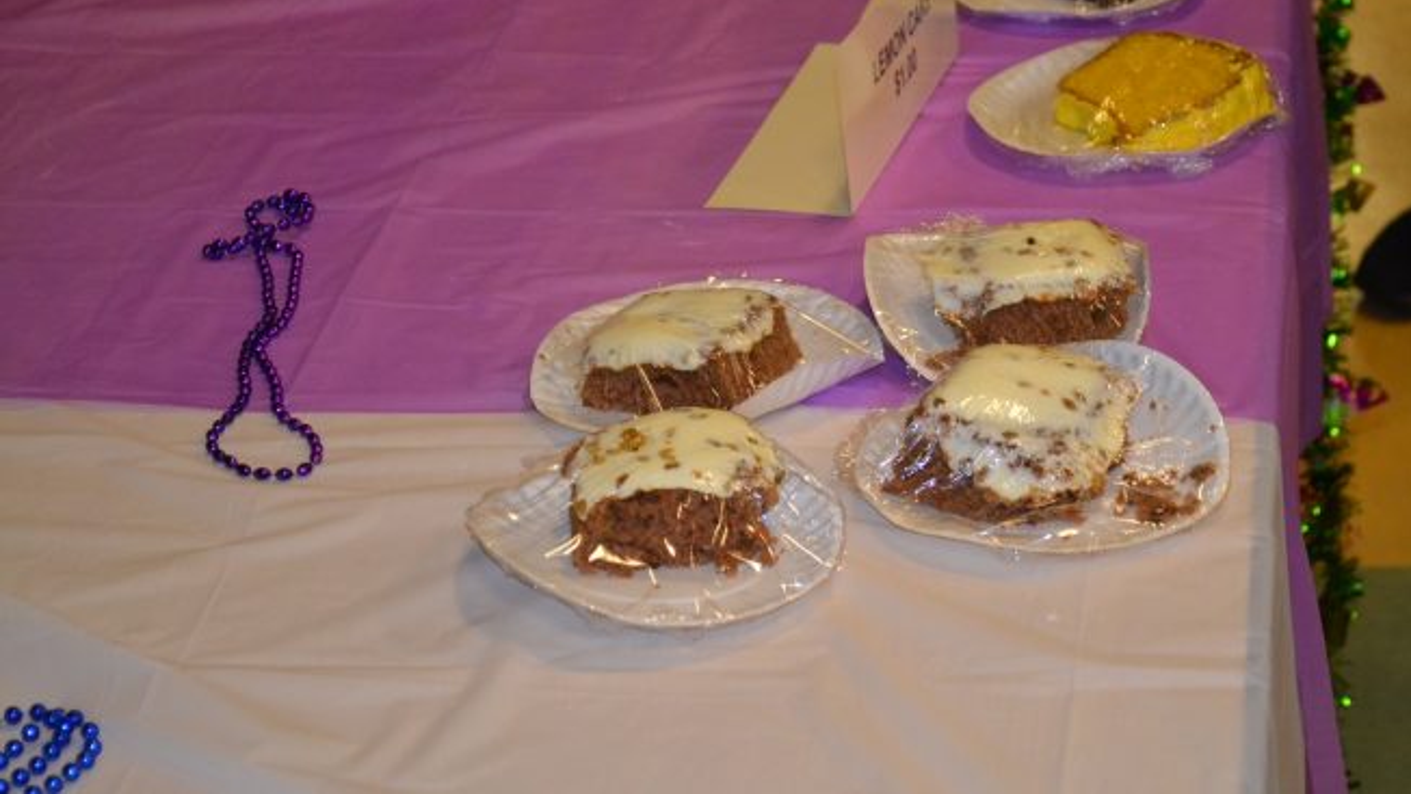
What distance separates the slice of chocolate cake near (1013,433) from the purple bead necklace near (267,329)?
a) 82cm
b) 39cm
b) 39cm
What distance separates the white paper plate near (663,593) from the yellow lemon cake slice near (1165,94)?
a) 16cm
b) 65cm
c) 41cm
d) 26cm
c) 41cm
What is the distance between the camera and the slice of chocolate cake near (1013,433)?
a) 117cm
b) 240cm
a) 117cm
What's larger, the yellow lemon cake slice near (1165,94) or the white paper plate near (663,593)?
a) the white paper plate
b) the yellow lemon cake slice
a) the white paper plate
wondering how long the slice of chocolate cake near (1013,433) is
a) 11cm
b) 21cm
a) 11cm
Can I get the width of the slice of chocolate cake near (1013,433)?
a) 10cm
b) 7cm
b) 7cm
